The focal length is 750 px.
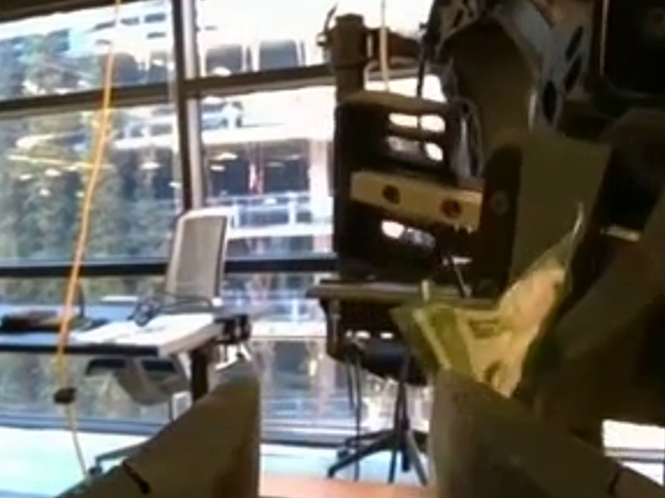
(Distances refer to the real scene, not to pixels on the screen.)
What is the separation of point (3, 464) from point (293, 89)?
7.035ft

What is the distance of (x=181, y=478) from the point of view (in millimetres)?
71

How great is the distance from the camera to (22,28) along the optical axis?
3621 mm

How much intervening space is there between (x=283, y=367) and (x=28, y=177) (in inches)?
62.23

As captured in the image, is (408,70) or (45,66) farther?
(45,66)

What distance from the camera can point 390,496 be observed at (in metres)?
0.629

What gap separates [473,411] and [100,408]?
358.7cm

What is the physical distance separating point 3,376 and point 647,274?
3920mm

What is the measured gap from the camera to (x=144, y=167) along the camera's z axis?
3.484 m

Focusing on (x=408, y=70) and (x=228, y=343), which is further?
(x=228, y=343)

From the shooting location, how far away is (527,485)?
0.078m

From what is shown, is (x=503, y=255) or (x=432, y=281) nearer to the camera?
(x=503, y=255)

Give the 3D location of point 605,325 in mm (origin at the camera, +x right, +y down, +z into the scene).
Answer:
(58, 17, 165)

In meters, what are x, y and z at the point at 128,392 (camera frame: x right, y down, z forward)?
(-0.848, 0.595, 3.025)

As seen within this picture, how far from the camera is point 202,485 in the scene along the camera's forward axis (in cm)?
7.0

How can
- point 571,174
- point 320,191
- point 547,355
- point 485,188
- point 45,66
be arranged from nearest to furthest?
point 547,355, point 571,174, point 485,188, point 320,191, point 45,66

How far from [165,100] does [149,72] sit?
157mm

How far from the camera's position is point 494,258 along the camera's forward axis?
8.93 inches

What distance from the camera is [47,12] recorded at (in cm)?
353.5

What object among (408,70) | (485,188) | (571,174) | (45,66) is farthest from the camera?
(45,66)

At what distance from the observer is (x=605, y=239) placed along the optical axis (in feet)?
0.653

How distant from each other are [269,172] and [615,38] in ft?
10.463

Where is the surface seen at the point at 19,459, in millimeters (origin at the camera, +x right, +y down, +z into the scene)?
(-1456, 979, 3329)
